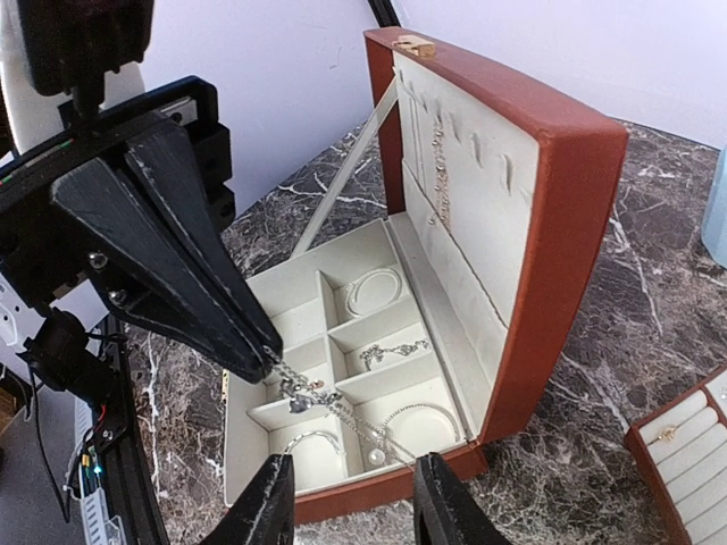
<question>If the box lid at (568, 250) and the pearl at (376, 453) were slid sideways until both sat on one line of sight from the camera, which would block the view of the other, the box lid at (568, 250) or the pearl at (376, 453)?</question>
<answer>The box lid</answer>
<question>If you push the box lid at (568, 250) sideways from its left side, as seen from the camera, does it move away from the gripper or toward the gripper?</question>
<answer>Away from the gripper</answer>
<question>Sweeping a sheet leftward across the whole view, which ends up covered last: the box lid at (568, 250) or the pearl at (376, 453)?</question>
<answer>The pearl</answer>
